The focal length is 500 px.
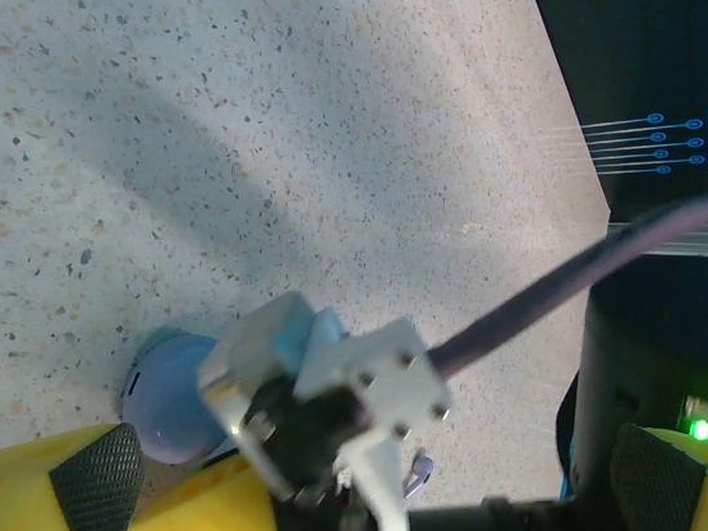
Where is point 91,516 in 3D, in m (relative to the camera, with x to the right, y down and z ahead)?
(-0.043, 0.041, 0.081)

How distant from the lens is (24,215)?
160 millimetres

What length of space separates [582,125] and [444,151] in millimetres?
370

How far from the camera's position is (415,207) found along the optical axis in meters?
0.338

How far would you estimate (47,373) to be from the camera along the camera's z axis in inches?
6.60

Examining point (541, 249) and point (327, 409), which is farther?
point (541, 249)

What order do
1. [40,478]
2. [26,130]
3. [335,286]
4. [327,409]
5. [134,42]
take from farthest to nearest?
[335,286] → [134,42] → [26,130] → [327,409] → [40,478]

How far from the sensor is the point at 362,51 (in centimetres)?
28.4

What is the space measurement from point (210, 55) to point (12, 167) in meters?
0.090

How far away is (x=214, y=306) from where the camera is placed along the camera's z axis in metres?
0.217

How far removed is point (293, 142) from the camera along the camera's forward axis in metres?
0.247

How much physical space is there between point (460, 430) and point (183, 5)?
36.2 cm

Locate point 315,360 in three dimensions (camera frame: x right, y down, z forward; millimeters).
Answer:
(-9, 22, 113)

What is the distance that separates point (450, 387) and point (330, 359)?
0.304 metres

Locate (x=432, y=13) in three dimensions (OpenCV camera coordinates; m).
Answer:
(0.054, -0.173, 0.340)

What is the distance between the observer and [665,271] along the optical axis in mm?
125

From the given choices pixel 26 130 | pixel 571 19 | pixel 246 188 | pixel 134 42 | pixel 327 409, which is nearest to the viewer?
pixel 327 409

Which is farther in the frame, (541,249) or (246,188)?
(541,249)

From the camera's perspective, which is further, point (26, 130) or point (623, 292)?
point (26, 130)

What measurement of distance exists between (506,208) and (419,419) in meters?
0.384

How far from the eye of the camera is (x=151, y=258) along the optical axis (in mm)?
193

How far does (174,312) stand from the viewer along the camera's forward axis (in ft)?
0.664

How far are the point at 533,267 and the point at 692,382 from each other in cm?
45.1
